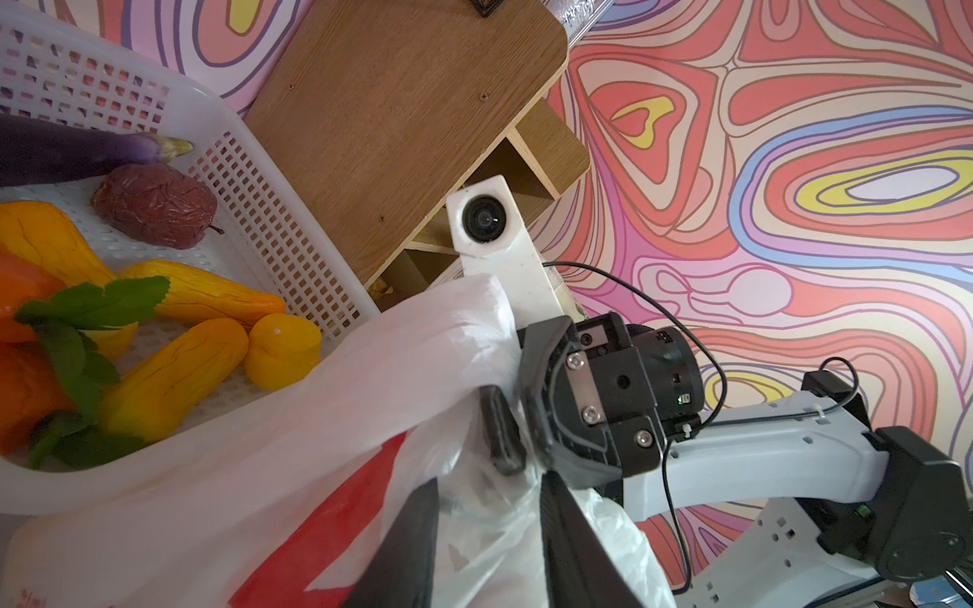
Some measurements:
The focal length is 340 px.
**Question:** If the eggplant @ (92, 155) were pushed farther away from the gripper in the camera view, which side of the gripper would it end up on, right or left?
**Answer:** Left

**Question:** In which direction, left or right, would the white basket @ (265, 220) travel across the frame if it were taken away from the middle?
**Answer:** Left

